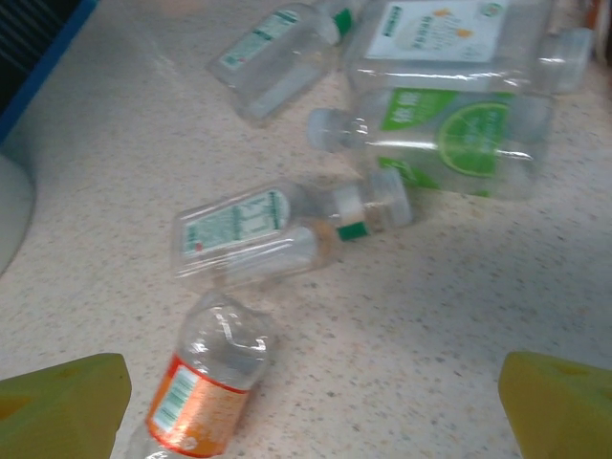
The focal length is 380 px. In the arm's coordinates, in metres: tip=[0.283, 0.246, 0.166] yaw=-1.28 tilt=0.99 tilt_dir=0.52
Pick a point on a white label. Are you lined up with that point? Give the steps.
White label: at (457, 31)
Spot straight below the gripper: (396, 406)
Offset right in the image ≈ 0.078 m
Offset up in the image ≈ 0.235 m
Image right, in the arm's axes = (cos(yaw), sin(yaw)) = (cos(-1.28), sin(-1.28)) = (0.287, -0.958)
Image up, in the arm's axes = (-sin(yaw), cos(yaw)) = (0.958, 0.287)
Move = offset right × image right + offset up × image up = 0.078 × (0.287, -0.958) + 0.235 × (0.958, 0.287) = (0.248, -0.007) m
Target = tip + move = (0.283, 0.246) + (0.248, -0.007) = (0.531, 0.239) m
Distance to move = √(0.248² + (-0.007)²) = 0.248 m
Lined up (within 0.02 m)? 0.248 ≥ 0.02, so no
